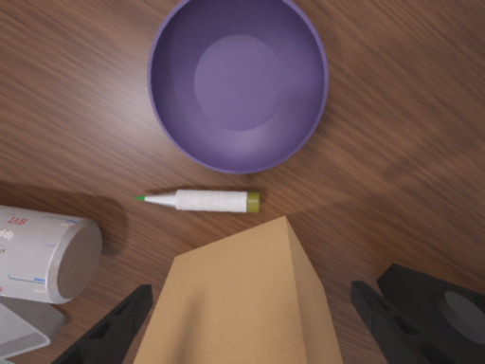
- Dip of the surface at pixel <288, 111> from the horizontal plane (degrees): 32°
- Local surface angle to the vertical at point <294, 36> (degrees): 45°
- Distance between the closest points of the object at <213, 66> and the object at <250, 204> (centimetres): 3.0 centimeters
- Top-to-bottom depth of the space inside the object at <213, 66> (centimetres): 2.4 centimeters
